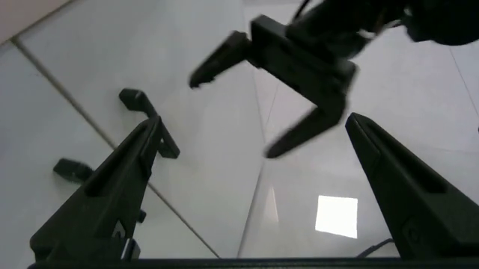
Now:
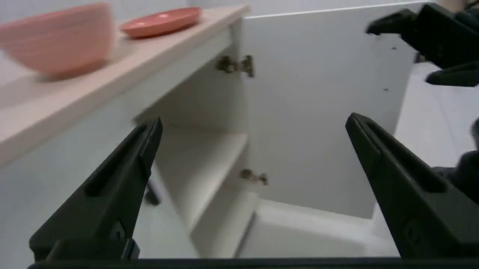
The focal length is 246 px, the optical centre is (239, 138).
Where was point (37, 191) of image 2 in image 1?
out of view
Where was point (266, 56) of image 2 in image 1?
out of view
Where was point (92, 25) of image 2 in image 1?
out of view
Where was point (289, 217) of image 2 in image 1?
[290, 174]
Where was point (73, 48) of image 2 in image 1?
out of view
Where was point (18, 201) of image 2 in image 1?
out of view
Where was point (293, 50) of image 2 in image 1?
out of view
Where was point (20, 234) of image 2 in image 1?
out of view
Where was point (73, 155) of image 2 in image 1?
out of view
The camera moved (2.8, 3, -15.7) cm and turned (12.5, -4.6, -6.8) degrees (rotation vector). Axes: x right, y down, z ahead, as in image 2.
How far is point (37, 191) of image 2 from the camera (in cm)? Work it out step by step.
In image 1: out of view, so can't triangulate
Depth ≈ 26.6 cm
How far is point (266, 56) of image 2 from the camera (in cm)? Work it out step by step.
In image 1: out of view, so can't triangulate
Depth ≈ 63.8 cm
